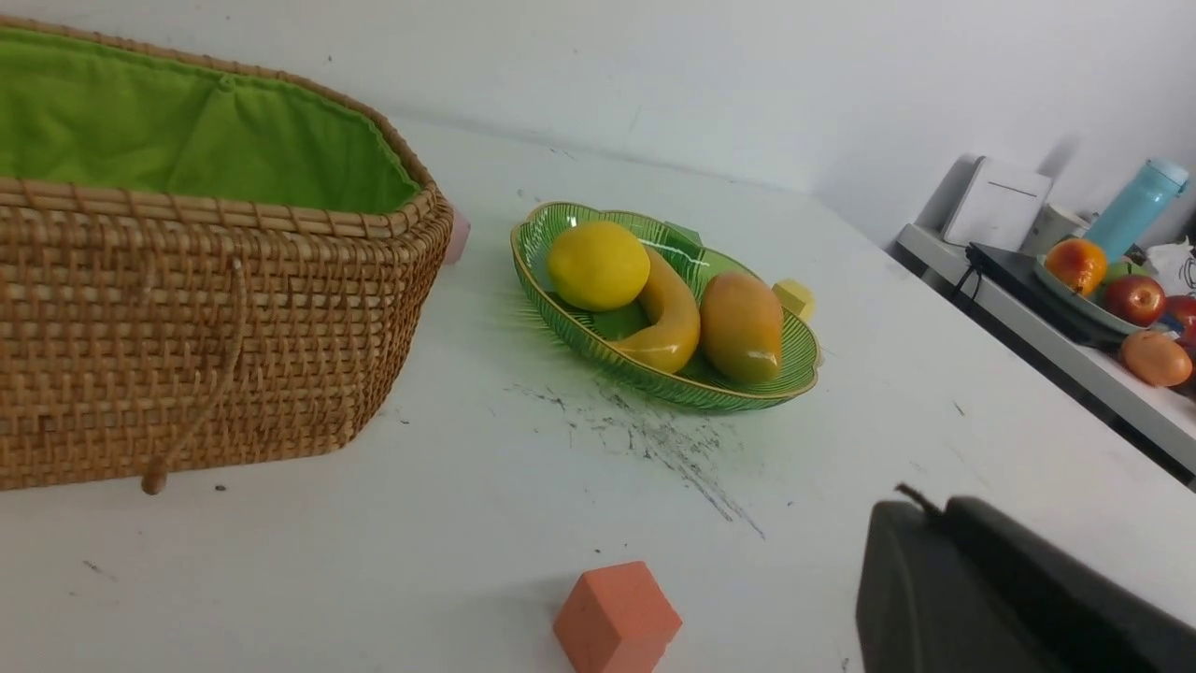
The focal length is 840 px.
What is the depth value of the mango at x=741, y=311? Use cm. Approx. 58.6 cm.
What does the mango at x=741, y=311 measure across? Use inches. Approx. 2.2 in.
